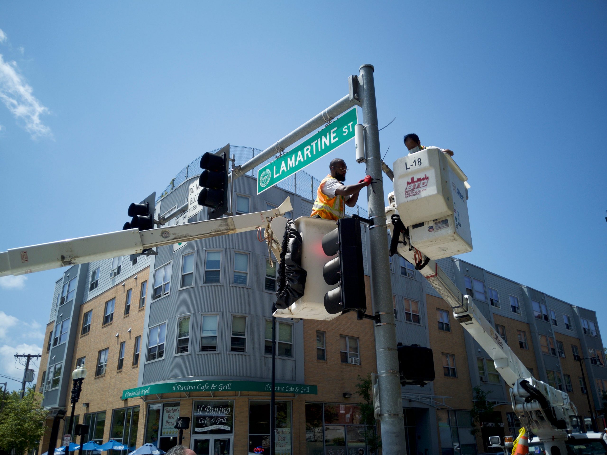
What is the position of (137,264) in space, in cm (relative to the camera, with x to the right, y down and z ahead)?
(-1018, 227, 3011)

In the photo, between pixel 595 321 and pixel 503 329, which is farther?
pixel 595 321

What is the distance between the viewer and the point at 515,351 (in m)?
38.3

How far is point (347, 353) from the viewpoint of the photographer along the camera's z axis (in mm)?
27688

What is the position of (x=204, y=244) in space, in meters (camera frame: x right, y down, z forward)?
(-5.10, 0.86, 25.25)

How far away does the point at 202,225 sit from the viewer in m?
5.28

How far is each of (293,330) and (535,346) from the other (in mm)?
26083

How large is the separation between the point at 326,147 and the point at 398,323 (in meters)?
26.0

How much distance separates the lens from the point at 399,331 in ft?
101

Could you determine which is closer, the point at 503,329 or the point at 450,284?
the point at 450,284

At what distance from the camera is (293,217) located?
90.1 feet

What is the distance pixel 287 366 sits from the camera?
24.3 metres

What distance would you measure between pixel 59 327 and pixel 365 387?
24.6m

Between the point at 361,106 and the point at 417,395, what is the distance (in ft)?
89.3

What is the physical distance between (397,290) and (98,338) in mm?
19608

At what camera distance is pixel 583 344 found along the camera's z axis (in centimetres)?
4809

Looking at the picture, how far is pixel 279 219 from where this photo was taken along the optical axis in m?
5.51

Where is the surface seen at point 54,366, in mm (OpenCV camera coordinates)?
(-17969, 9998, 35438)

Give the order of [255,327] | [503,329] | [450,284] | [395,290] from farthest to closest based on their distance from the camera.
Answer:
[503,329] > [395,290] > [255,327] > [450,284]

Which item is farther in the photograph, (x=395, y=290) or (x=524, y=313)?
(x=524, y=313)

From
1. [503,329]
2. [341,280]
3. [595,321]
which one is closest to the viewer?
[341,280]

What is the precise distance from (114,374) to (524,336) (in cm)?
3214

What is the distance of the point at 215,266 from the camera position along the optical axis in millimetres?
24812
